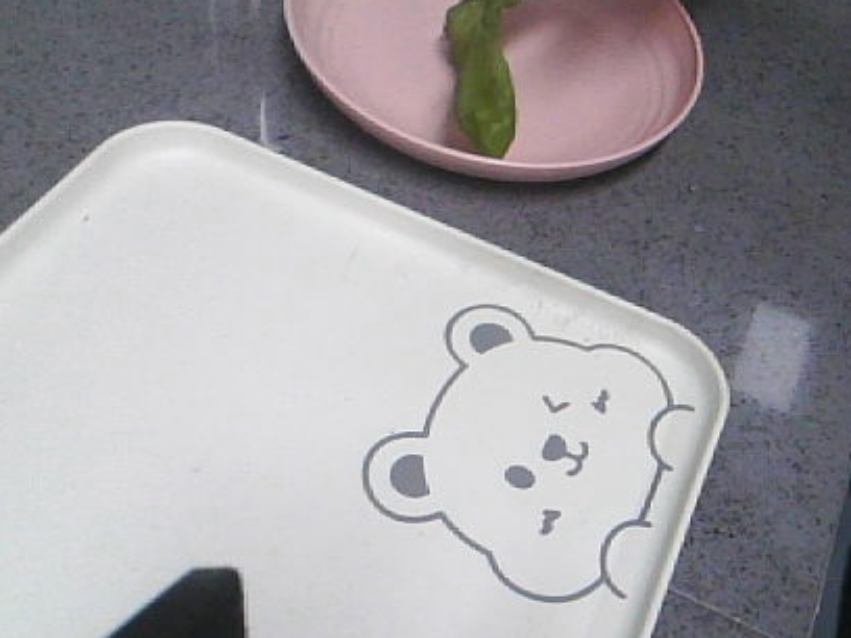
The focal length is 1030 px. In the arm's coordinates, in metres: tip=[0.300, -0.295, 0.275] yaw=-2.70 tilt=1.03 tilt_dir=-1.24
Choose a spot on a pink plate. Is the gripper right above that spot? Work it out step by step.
Pink plate: pixel (605, 57)
Going straight down, the gripper lands: below the image
Gap right in the image: about 0.080 m
Gap up in the image: about 0.390 m
Image right, in the arm's axes = (cos(yaw), sin(yaw)) = (cos(-2.70), sin(-2.70)) = (-0.904, -0.427)
Image up, in the arm's axes = (-sin(yaw), cos(yaw)) = (0.427, -0.904)
Move = gap right * image right + gap up * image up = 0.080 * (-0.904, -0.427) + 0.390 * (0.427, -0.904) = (0.094, -0.387) m
Goal = tip + move = (0.300, -0.295) + (0.094, -0.387) = (0.394, -0.682) m
Distance to move = sqrt(0.094^2 + (-0.387)^2) = 0.398 m
Lined up (within 0.02 m)? 0.398 >= 0.02, so no
